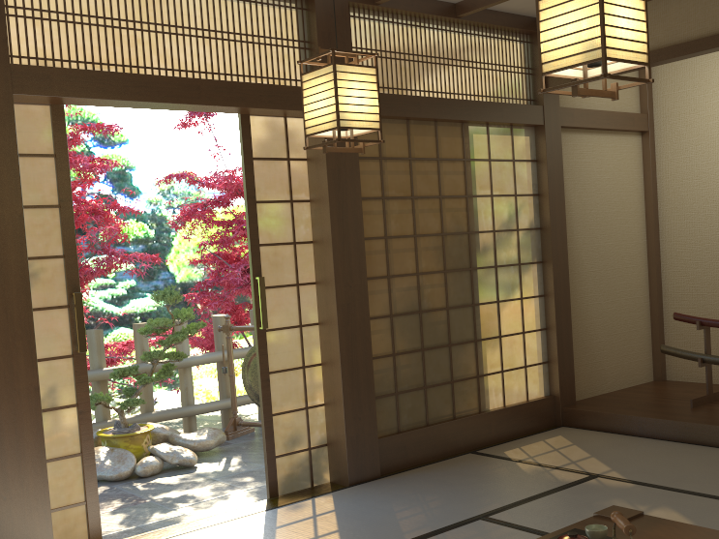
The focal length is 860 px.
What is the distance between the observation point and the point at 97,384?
7.00 meters

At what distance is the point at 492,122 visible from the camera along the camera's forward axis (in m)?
6.02

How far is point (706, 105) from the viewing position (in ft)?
22.7

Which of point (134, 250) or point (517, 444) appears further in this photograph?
point (134, 250)

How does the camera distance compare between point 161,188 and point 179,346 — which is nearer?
point 179,346

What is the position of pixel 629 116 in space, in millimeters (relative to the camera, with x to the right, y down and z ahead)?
(2175, -1229, 7059)

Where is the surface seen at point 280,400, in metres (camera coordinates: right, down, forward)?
(-0.47, 0.77, 5.04)

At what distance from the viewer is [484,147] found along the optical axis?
6078mm

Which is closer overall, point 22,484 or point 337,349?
point 22,484

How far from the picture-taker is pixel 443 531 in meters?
4.15

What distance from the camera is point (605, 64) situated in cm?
238

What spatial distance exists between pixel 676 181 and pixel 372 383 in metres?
3.47

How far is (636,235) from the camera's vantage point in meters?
7.21

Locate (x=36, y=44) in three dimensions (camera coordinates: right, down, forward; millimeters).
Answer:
(-1538, -1067, 4083)

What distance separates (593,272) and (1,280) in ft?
15.0

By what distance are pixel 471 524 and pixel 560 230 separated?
9.42 feet

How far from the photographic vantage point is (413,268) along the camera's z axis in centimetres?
561

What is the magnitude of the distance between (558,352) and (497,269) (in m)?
0.84

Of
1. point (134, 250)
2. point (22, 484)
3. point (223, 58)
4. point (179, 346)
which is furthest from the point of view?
point (134, 250)

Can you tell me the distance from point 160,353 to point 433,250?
2267mm

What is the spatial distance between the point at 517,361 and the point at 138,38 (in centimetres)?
345

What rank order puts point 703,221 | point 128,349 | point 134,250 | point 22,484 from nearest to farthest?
point 22,484
point 703,221
point 128,349
point 134,250

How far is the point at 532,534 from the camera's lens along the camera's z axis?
404 cm
